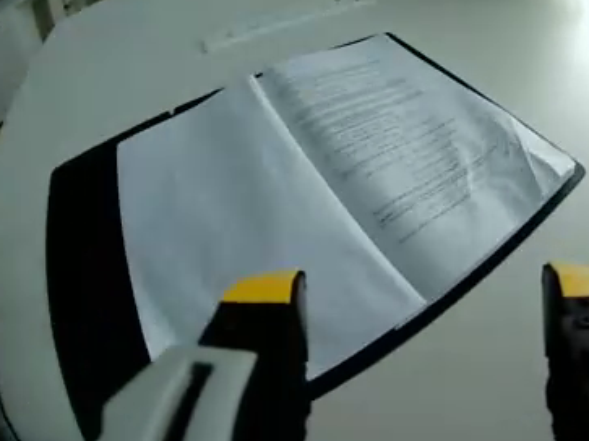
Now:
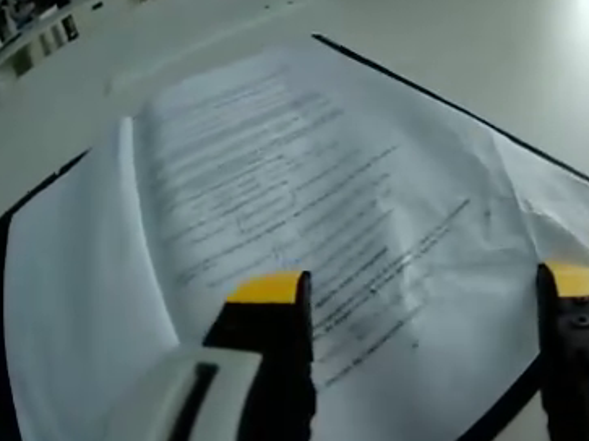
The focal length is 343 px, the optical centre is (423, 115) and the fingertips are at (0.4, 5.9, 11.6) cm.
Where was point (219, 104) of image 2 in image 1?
[337, 77]
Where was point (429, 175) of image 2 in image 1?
[477, 134]
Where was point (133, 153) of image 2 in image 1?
[270, 102]
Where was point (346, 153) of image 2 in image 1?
[429, 116]
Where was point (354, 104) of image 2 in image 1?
[430, 90]
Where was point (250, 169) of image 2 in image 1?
[373, 117]
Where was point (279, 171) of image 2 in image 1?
[391, 120]
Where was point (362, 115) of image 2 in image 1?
[436, 97]
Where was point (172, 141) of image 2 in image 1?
[310, 98]
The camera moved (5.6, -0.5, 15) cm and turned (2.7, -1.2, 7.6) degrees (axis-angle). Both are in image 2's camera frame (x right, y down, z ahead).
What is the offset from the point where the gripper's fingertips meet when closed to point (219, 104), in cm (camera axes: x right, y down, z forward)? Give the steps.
Same point in image 1: (337, 77)
Lens distortion: too large to triangulate
Depth ≈ 21.6 cm
Right of the camera ≈ -14.7 cm
Down from the camera ≈ -0.8 cm
From the fingertips = (right, down, depth) - fingertips = (-14.7, -0.8, 21.6) - (0.4, 5.9, 11.6) = (-15.1, -6.7, 10.0) cm
Between the fingers? no
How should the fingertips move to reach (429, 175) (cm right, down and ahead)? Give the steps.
Same point in image 1: (477, 134)
Lens distortion: small
With the camera's turn undone = (477, 134) rotated by (-2.7, 1.2, -7.6) degrees = (488, 142)
Parallax in x = 488 - 429 = 59 px
Pixels from centre = 488 - 423 = 65 px
Depth = (focal length · move right - pixels from centre · move ahead) / parallax = (343 · 5.6 - 65 · 15) / 59 = (1920.8 - 975) / 59 = 945.8 / 59 = 16.0 cm
Right of the camera = (x - centre x) · depth / focal length = (429 - 423) · 16.0 / 343 = 0.3 cm
Down from the camera = (y - centre y) · depth / focal length = (175 - 115) · 16.0 / 343 = 2.8 cm
From the fingertips = (right, down, depth) - fingertips = (0.3, 2.8, 16.0) - (0.4, 5.9, 11.6) = (-0.1, -3.1, 4.4) cm
Between the fingers? no
